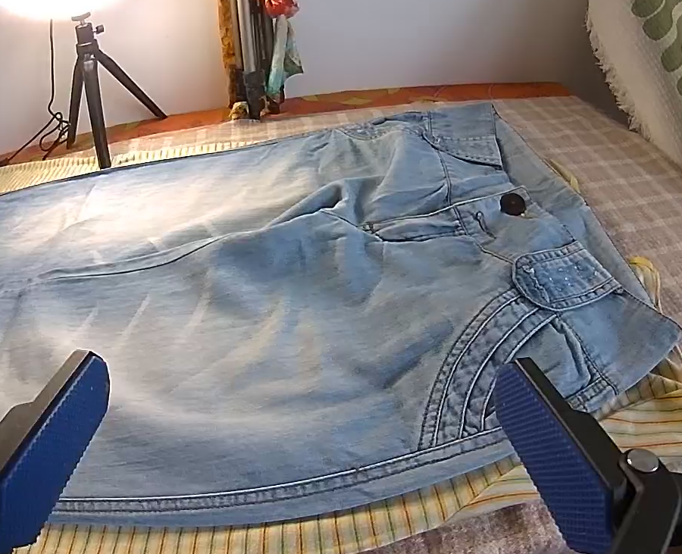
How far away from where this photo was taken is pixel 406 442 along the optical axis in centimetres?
26.2

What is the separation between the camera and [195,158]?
0.53 metres

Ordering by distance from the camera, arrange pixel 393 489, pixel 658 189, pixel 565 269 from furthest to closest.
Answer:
1. pixel 658 189
2. pixel 565 269
3. pixel 393 489

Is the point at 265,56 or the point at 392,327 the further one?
the point at 265,56

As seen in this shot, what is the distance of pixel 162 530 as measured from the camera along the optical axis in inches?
9.16

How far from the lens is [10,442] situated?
67mm

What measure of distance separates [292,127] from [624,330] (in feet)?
1.56

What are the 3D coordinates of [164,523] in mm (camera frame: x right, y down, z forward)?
(-97, 144, 230)

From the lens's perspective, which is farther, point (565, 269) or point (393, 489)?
point (565, 269)

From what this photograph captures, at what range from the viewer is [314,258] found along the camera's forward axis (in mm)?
372

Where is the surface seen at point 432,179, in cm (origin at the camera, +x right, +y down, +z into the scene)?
(8.9, -9.3, 44.3)

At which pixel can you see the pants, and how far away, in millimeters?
[220, 300], 351 millimeters

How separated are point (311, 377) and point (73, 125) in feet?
1.85

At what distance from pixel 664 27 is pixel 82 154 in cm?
86.8

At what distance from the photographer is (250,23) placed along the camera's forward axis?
0.56 meters

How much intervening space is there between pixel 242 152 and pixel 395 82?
0.34m

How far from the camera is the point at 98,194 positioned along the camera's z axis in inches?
19.38

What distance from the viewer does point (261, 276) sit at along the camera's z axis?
1.199ft
